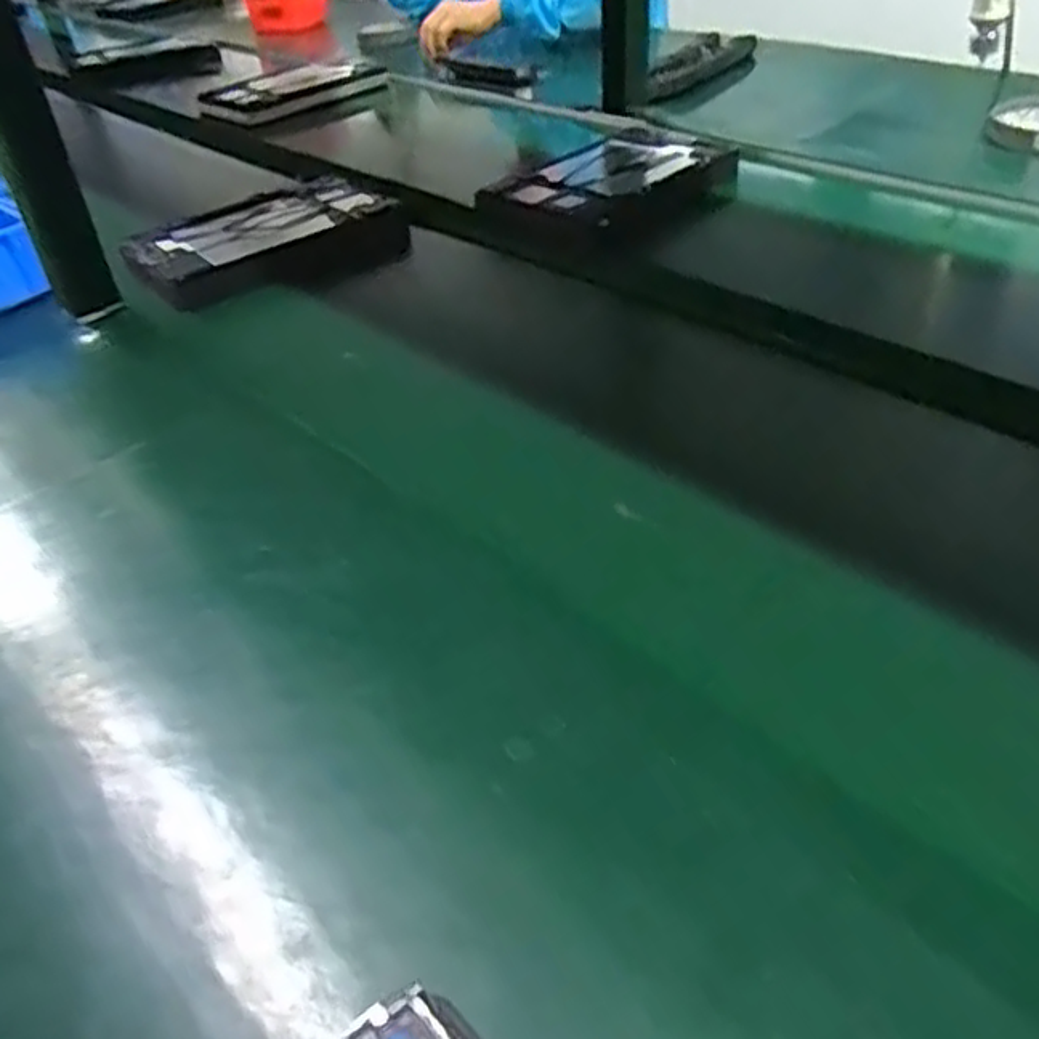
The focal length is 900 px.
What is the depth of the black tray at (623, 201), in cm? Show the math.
Edge pixels: (498, 227), (731, 151)
Physical span ≈ 25.5 cm
Span in the image = √((731 − 498)² + (227 − 151)²) = 245 px
Distance from the camera = focal length × physical span ÷ span in the image = 900 × 25.5 ÷ 245 = 93.7 cm
